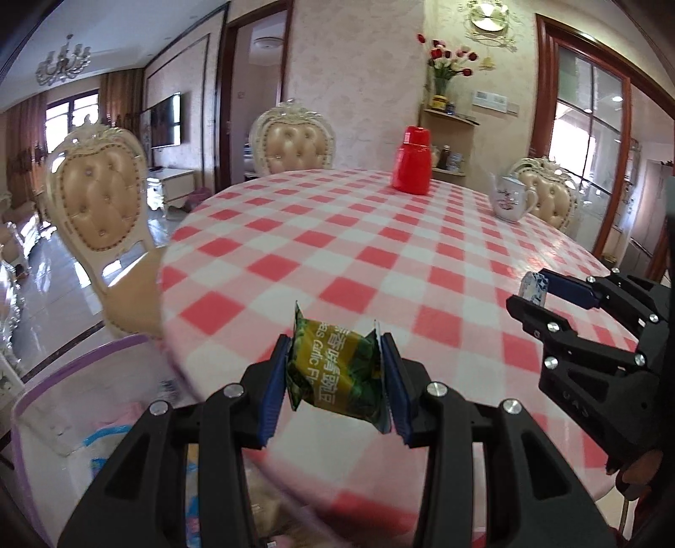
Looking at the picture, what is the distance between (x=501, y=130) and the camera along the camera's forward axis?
123.4 centimetres

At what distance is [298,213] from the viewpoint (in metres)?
0.540

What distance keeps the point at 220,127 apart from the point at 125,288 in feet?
7.104

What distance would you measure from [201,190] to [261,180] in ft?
7.642

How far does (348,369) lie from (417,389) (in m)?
0.033

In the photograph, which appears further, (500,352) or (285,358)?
(500,352)

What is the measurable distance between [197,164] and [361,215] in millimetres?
2852

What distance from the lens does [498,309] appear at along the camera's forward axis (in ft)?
1.011

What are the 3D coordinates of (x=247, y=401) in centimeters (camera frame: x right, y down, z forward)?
(-2.9, 4.0, 7.4)

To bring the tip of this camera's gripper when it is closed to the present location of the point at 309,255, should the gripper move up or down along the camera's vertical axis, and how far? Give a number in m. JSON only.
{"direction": "up", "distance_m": 0.067}

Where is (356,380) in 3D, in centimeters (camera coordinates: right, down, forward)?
(0.8, 4.3, 10.2)

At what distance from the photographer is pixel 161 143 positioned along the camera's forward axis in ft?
9.127

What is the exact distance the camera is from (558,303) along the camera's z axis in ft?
1.087

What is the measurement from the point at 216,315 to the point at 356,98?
1611 mm

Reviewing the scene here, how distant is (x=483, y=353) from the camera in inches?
9.33

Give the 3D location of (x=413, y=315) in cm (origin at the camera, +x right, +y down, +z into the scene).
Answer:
(8.7, 4.3, 28.4)

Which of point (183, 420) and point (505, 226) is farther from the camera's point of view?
point (505, 226)

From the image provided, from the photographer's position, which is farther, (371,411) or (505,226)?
(505,226)

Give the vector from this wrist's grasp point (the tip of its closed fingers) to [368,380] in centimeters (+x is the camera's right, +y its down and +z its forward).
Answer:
(1.4, 0.9, -2.7)

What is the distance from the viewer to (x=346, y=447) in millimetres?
153

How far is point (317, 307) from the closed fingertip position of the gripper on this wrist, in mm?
153

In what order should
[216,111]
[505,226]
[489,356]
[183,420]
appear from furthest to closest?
[216,111] > [505,226] > [489,356] > [183,420]

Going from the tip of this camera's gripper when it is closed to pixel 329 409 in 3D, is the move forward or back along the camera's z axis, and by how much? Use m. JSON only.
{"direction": "back", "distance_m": 0.029}

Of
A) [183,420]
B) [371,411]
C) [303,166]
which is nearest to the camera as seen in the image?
[183,420]

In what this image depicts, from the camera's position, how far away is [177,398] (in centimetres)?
26.8

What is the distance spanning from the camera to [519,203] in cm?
66.7

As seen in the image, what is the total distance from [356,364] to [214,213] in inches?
20.41
